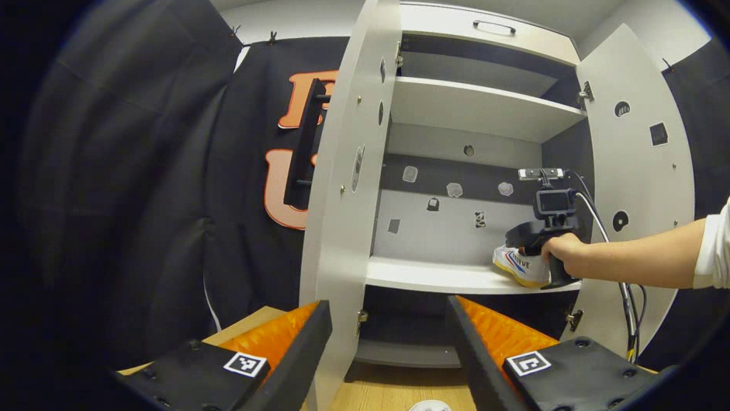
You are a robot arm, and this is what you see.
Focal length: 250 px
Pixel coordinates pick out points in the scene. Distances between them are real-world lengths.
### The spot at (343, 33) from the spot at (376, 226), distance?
About 116.0 cm.

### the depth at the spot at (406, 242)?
About 70.2 cm.

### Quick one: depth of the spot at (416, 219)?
About 70.0 cm.

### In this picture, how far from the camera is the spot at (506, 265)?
About 47.3 cm.

